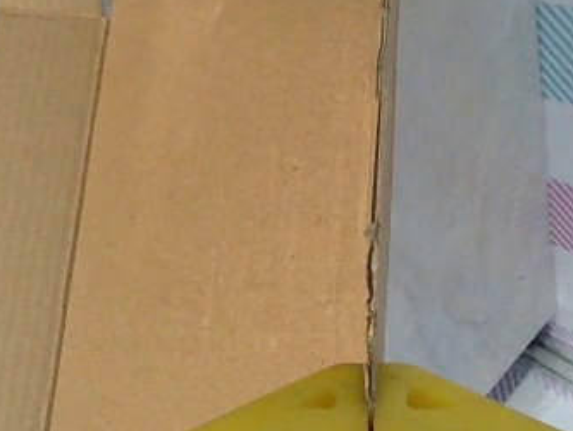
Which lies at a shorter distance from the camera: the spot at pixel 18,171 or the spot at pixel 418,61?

spot at pixel 18,171

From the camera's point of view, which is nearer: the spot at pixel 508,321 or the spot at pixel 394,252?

spot at pixel 394,252

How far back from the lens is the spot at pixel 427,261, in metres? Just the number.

0.511

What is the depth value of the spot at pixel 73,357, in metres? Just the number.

0.208

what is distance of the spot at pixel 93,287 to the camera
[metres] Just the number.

0.204

